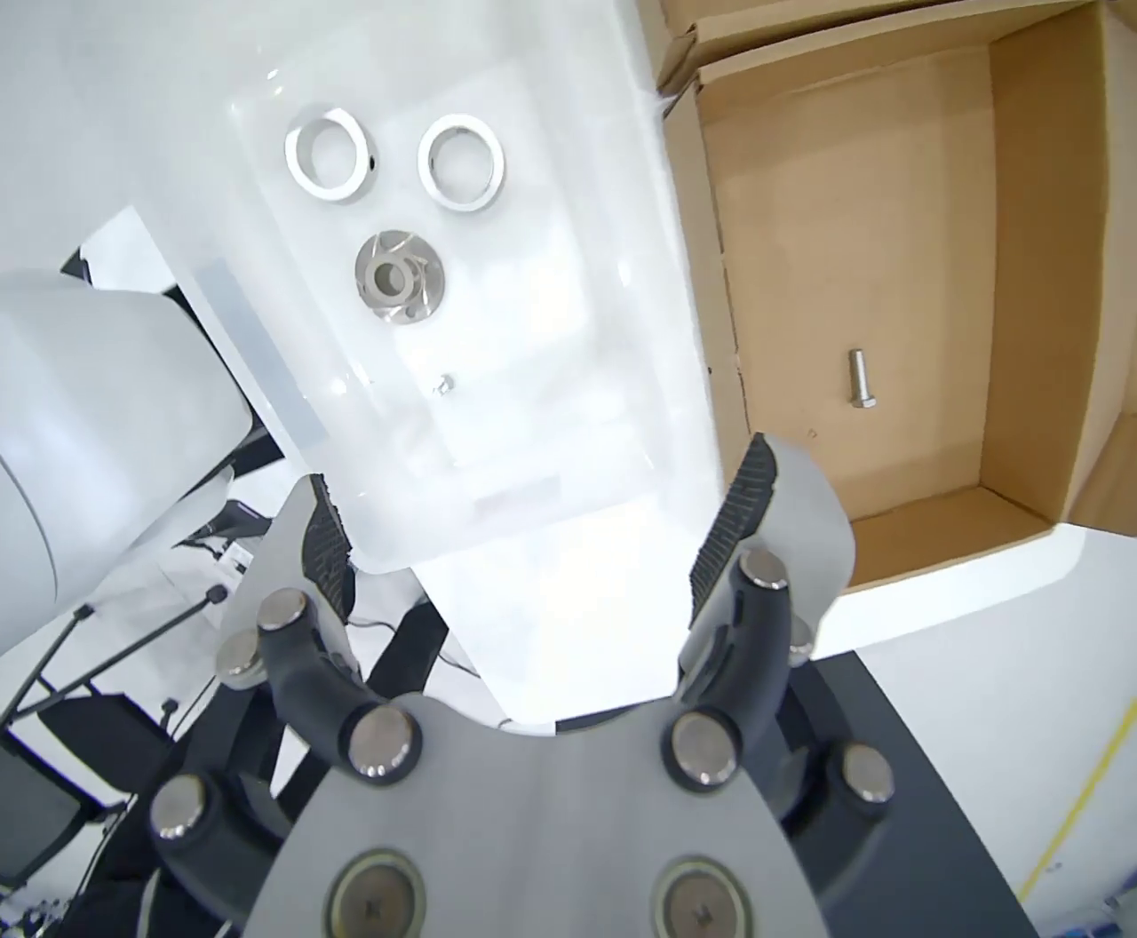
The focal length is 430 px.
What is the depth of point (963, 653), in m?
1.40
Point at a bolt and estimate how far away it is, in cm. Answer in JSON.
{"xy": [861, 376], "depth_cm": 28.3}
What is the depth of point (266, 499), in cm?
81.5
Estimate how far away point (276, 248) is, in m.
0.27
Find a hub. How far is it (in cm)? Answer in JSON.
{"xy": [401, 277], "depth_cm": 25.7}
